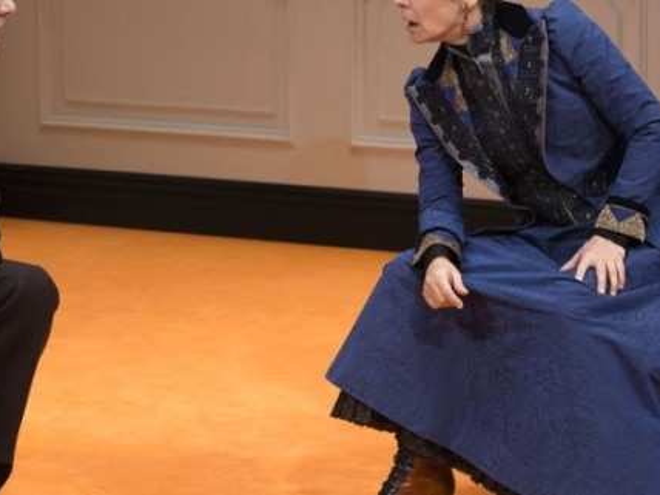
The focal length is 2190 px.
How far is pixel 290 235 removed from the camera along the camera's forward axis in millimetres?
7547

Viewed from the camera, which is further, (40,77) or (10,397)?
(40,77)

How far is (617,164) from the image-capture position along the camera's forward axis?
3.88 m

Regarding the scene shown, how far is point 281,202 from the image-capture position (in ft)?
24.8

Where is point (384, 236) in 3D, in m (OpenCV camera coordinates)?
(0.18, -0.04, 7.38)

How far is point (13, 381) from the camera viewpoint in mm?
3669

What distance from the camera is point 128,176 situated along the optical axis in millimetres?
7807

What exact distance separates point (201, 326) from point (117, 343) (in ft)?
1.03

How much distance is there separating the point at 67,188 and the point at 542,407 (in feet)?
14.9

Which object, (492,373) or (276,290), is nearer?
(492,373)

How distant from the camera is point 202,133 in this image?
25.1 ft

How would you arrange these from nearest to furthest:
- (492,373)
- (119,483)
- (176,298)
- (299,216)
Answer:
1. (492,373)
2. (119,483)
3. (176,298)
4. (299,216)

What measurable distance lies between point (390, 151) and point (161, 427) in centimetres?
271

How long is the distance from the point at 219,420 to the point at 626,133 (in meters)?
1.46

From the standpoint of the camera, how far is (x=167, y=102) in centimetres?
775

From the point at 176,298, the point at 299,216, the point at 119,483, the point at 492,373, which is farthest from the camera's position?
the point at 299,216

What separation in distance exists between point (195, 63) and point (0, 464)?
4.03m

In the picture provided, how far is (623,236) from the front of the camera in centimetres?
371

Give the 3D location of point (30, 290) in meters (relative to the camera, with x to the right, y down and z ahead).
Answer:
(-0.50, 0.07, 3.64)

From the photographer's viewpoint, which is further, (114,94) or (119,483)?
(114,94)

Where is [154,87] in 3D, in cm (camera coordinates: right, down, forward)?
(-62, -57, 775)

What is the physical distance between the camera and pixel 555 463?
3592mm

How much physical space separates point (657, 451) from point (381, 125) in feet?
12.8
